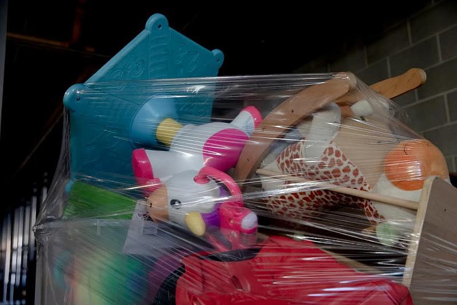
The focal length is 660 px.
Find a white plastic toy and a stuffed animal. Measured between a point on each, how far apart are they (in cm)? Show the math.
White plastic toy: pixel (187, 166), depth ≈ 187.4 cm
Stuffed animal: pixel (353, 162), depth ≈ 174.5 cm
Offset across the image ≈ 45.0 cm
Depth offset = 187.4 − 174.5 = 12.9 cm
Distance = √(offset across the image² + depth offset²) = √(45.0² + 12.9²) = 46.8 cm
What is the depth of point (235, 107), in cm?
201.7
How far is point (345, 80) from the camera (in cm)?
180.1
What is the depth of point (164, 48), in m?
2.049
